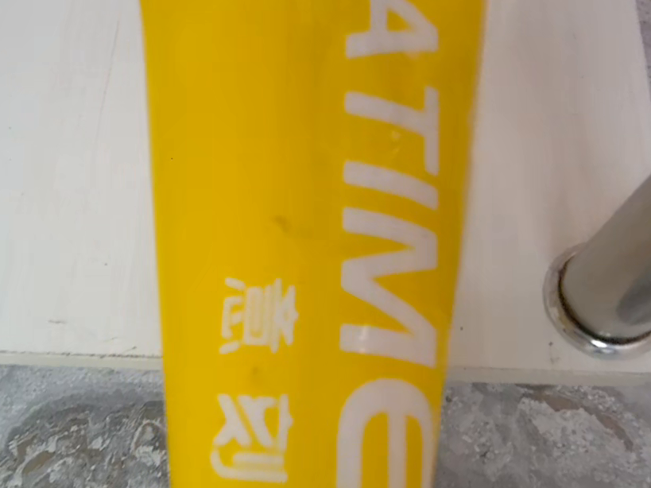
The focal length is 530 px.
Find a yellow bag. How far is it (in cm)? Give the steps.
Location: (294, 245)
Edge pixels: (157, 250), (459, 250)
Apparent span = 459 - 157 = 302 px
Real span ≈ 4.4 cm
Distance = focal length × real span / apparent span = 530 × 4.4 / 302 = 7.7 cm
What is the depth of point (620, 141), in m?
0.16
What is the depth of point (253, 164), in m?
0.07
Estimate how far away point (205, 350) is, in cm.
7.3
